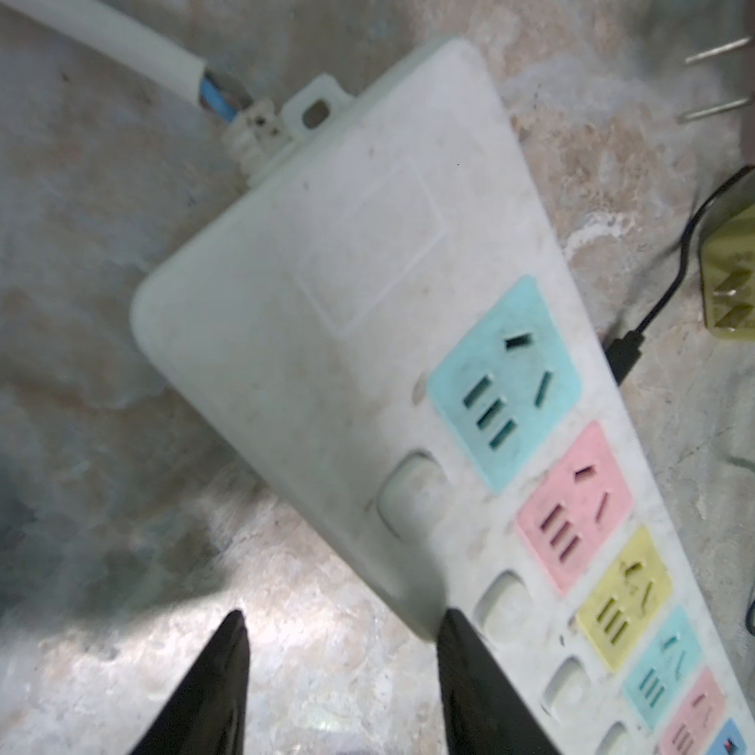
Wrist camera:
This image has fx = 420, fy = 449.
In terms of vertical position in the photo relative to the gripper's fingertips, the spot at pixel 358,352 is further up.
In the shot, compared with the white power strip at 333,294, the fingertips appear lower.
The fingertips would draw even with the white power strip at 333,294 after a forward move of 11 mm.
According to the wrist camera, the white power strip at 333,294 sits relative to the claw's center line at 68 mm up.
